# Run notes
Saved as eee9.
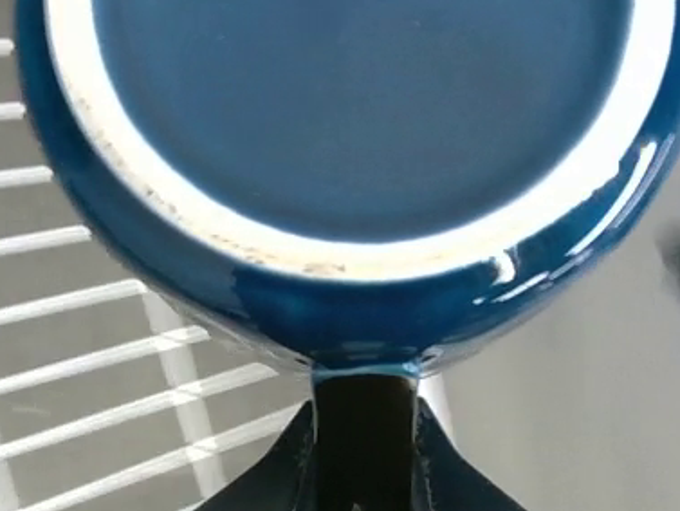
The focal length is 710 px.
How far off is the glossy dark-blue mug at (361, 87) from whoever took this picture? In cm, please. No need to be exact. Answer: approx. 8 cm
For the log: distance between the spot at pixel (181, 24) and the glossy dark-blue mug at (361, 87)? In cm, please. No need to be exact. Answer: approx. 2 cm
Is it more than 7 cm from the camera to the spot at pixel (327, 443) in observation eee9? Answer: yes
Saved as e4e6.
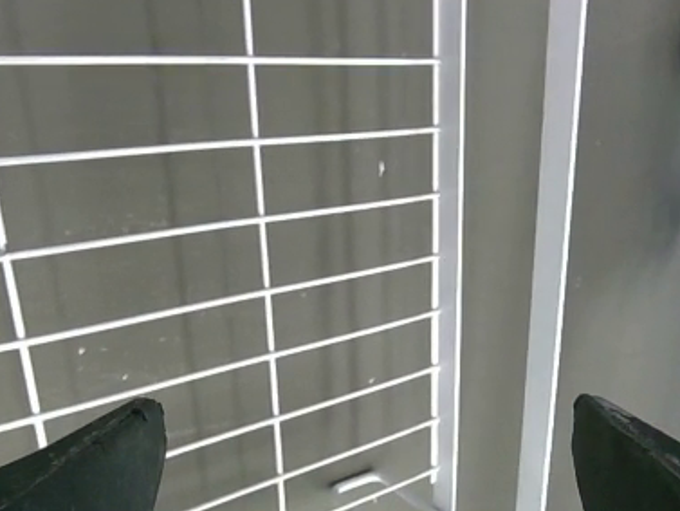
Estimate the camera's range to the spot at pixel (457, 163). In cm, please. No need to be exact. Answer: approx. 29 cm
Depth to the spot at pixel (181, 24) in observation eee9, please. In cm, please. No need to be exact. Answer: approx. 8 cm
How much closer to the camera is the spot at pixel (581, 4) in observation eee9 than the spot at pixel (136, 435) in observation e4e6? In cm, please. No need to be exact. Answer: 5 cm
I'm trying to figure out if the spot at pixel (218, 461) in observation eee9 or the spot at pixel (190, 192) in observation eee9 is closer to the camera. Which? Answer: the spot at pixel (190, 192) in observation eee9
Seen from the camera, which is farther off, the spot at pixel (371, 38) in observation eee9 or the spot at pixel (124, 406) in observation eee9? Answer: the spot at pixel (124, 406) in observation eee9
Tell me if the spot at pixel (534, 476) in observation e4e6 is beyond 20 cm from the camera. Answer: yes
